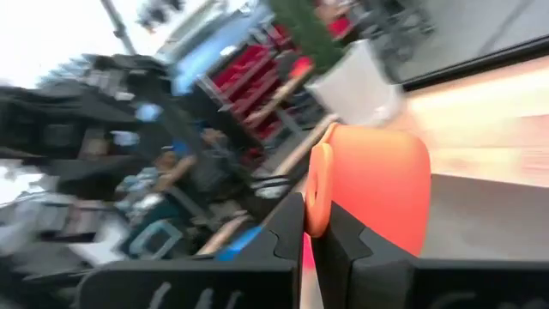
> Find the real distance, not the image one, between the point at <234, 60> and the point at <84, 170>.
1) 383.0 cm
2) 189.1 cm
1
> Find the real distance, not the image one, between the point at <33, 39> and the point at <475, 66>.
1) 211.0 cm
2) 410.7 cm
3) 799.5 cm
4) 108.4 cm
2
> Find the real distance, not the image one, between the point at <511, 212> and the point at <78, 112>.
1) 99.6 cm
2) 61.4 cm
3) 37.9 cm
3
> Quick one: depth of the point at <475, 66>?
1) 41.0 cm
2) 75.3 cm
1
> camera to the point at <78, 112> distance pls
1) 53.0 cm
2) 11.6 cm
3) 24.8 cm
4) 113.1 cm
3
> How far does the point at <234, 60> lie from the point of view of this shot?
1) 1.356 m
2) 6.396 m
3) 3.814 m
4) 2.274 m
3
